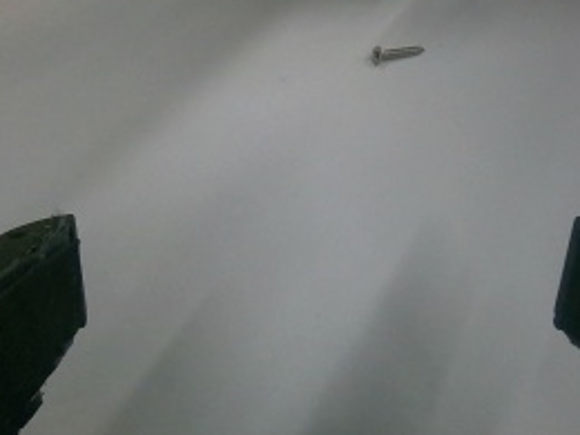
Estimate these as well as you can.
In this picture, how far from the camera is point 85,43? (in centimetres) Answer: It's 17.9 cm away.
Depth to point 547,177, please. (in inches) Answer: Around 6.9 in.
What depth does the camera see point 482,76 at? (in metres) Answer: I'd estimate 0.198 m.
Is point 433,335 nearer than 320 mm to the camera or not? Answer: Yes
